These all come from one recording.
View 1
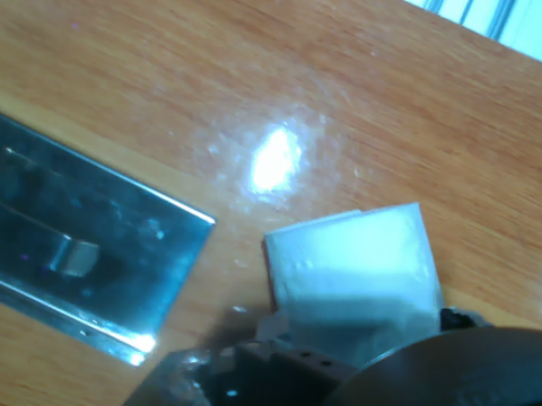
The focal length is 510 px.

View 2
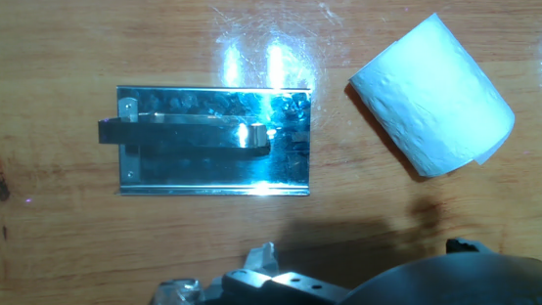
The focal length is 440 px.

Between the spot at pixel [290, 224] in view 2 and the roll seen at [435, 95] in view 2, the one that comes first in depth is the roll seen at [435, 95] in view 2.
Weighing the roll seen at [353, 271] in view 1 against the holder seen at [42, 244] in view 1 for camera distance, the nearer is the roll.
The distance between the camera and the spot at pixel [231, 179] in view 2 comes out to 0.43 meters.
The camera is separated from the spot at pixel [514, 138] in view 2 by 0.42 meters.
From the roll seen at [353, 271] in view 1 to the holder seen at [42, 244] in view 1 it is 0.18 meters.
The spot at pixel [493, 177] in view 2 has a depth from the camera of 0.42 meters.
